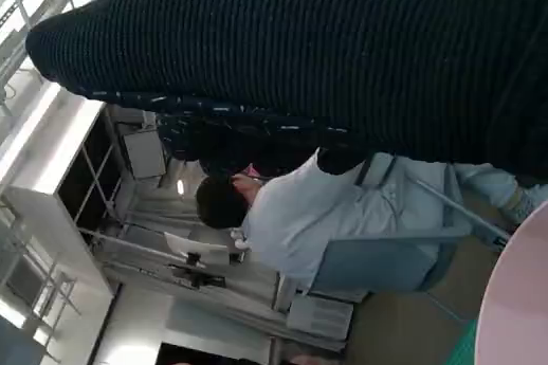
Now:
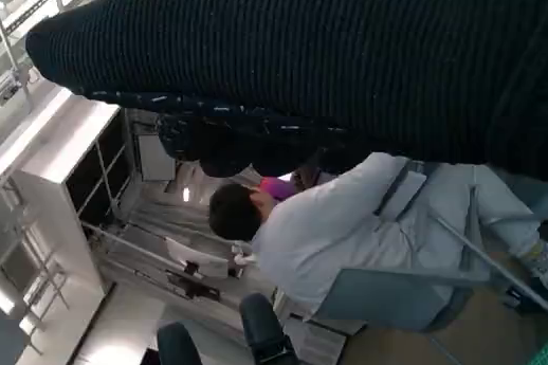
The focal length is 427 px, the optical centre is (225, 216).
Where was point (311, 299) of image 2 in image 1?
[305, 274]
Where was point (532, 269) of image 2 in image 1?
[514, 216]
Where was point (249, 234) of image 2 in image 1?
[238, 219]
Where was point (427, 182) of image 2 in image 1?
hidden
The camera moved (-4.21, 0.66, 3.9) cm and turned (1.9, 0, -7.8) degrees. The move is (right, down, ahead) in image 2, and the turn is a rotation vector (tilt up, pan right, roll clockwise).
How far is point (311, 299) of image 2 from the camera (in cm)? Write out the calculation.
In image 1: (305, 274)
Lens distortion: small
Without the rotation = (305, 274) rotated by (-1.9, 0, 7.8) degrees = (296, 299)
Shift in x = 296 - 311 = -15 px
Pixels from centre = 296 - 225 = 71 px
Depth = (focal length · move right - pixels from centre · move ahead) / shift = (427 · (-4.21) - 71 · 3.9) / (-15) = (-1797.67 - 276.9) / (-15) = -2074.57 / (-15) = 138.3 cm
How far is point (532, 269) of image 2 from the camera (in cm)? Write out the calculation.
In image 1: (514, 216)
Lens distortion: small
Without the rotation = (514, 216) rotated by (-1.9, 0, 7.8) degrees = (511, 269)
Shift in x = 511 - 532 = -21 px
Pixels from centre = 511 - 225 = 286 px
Depth = (focal length · move right - pixels from centre · move ahead) / shift = (427 · (-4.21) - 286 · 3.9) / (-21) = (-1797.67 - 1115.4) / (-21) = -2913.07 / (-21) = 138.7 cm
